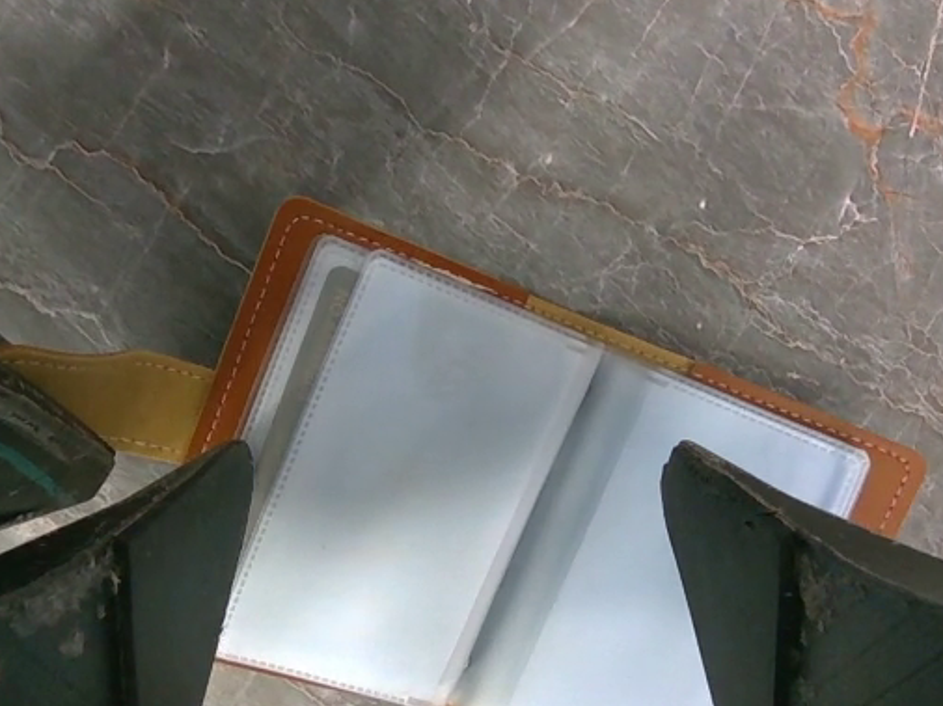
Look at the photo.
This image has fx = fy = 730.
**Starting from the brown leather-like bifold card holder at (x=457, y=548), which way in the image do you go to reach the pale grey plastic card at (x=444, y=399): up or down? Format: JSON**
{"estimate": "up"}

**Is the pale grey plastic card too wide to go between the gripper's fingers at their full opening of 0.022 m? Format: JSON**
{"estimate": true}

